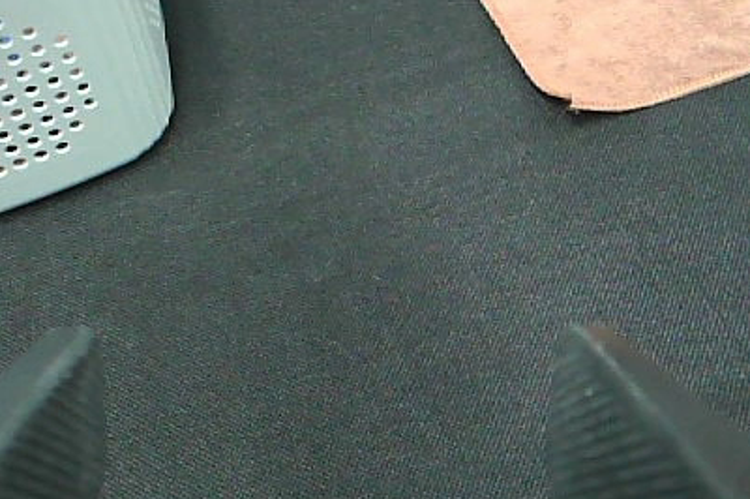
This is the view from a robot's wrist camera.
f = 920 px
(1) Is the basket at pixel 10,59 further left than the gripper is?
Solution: yes
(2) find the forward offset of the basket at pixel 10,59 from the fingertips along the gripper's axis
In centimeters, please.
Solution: ~27.3 cm
